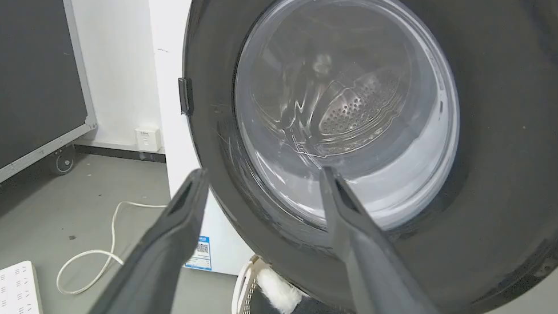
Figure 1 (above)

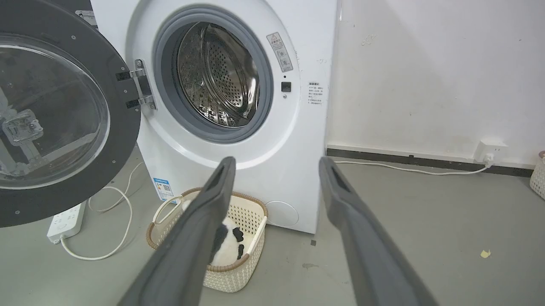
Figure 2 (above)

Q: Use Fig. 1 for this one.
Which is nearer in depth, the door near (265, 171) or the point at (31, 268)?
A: The door near (265, 171) is closer to the camera.
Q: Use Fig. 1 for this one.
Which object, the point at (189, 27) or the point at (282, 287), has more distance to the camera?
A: The point at (282, 287) is the farther one.
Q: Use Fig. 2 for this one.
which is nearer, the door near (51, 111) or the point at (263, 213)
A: The door near (51, 111) is nearer.
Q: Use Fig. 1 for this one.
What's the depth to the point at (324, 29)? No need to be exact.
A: Its depth is about 441 millimeters.
